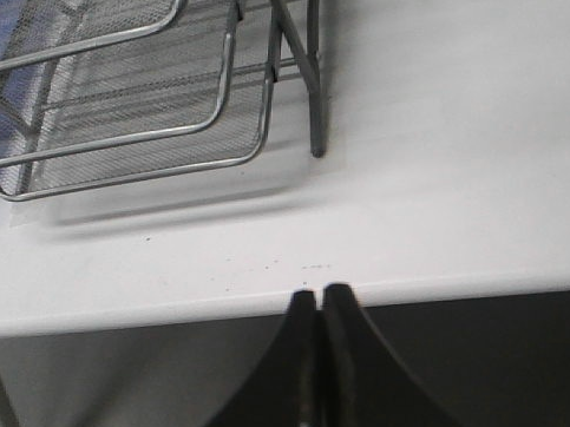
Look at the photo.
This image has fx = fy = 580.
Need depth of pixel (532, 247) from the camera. Somewhere near 0.347 metres.
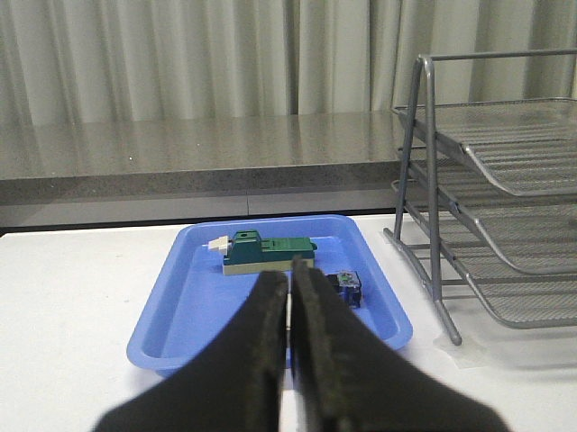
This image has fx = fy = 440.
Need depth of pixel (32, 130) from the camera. Somewhere near 1.241 metres.
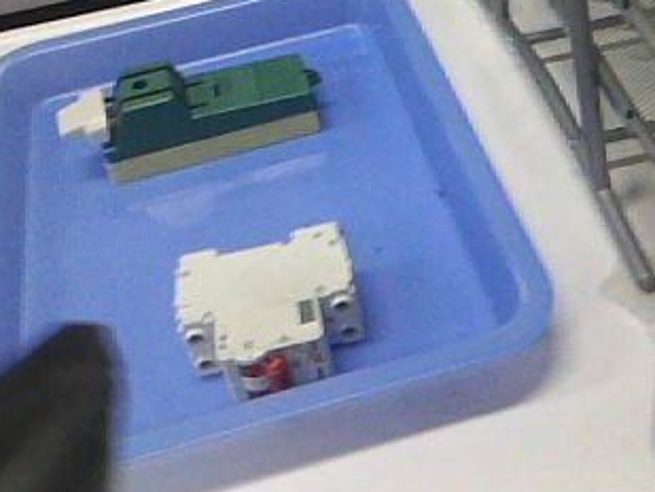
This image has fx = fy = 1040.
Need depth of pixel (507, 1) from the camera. Somewhere near 0.608 metres.
